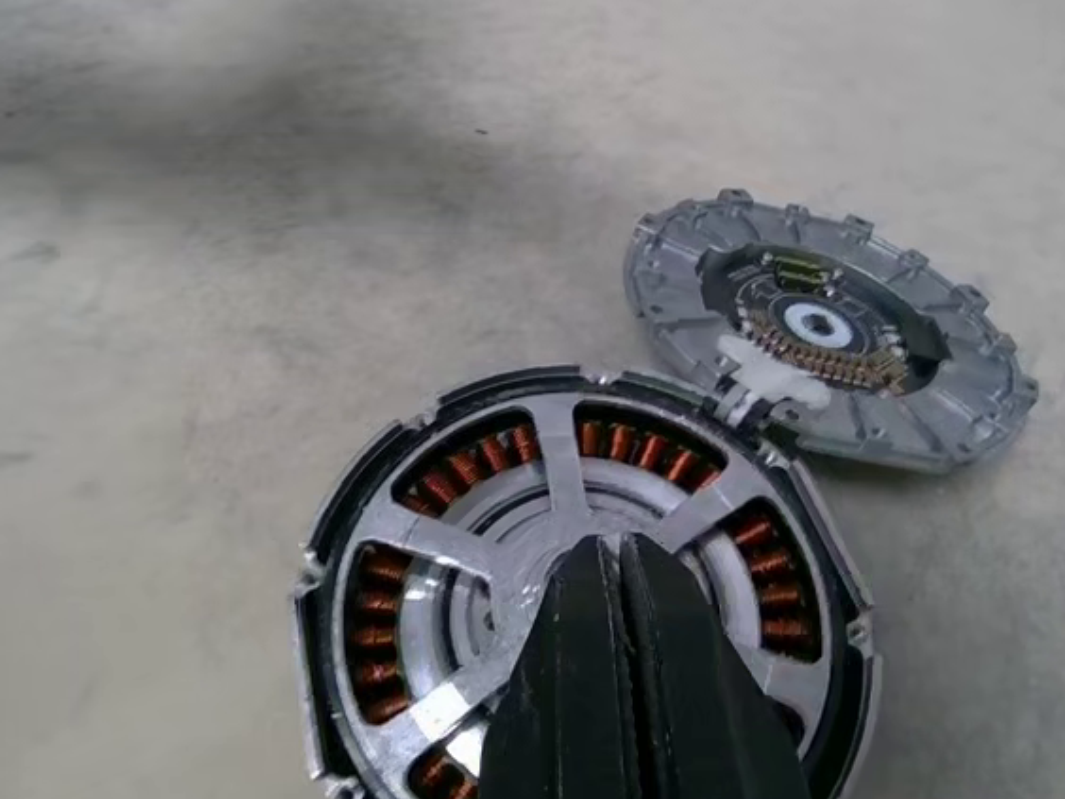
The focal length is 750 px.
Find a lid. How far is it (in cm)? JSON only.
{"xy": [743, 288], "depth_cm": 15.9}
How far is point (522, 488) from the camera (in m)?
0.11
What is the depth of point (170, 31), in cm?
20.3
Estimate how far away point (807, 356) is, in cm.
14.4
